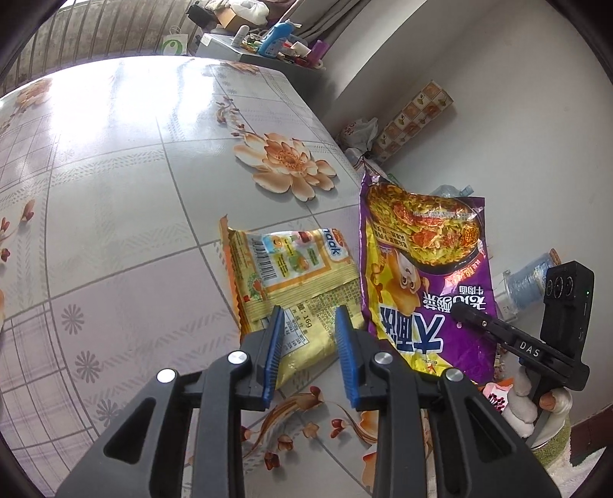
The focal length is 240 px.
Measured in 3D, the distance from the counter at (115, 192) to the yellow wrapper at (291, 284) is 140 millimeters.
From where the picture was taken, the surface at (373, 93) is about 1126 millimeters away.
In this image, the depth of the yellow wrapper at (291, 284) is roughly 154 millimeters.
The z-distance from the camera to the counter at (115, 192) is 115 millimeters.
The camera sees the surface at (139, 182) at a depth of 128 millimeters.
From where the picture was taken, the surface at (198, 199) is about 151 millimeters away.
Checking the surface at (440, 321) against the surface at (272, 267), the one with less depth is the surface at (272, 267).
